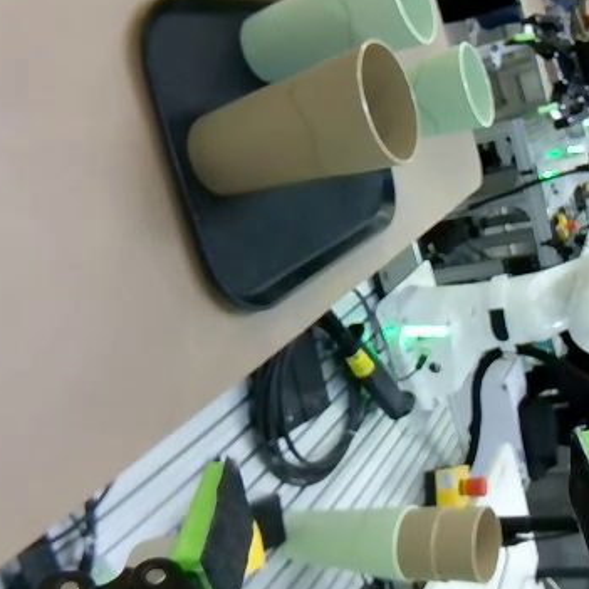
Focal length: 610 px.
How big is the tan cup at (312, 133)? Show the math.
Actual size ≈ 16.9 cm
Edges: (202, 181), (411, 91)
Size in pixels = √((411 − 202)² + (181 − 91)²) = 228 px
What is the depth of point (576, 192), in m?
2.660
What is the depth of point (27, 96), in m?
0.323
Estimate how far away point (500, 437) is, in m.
1.249
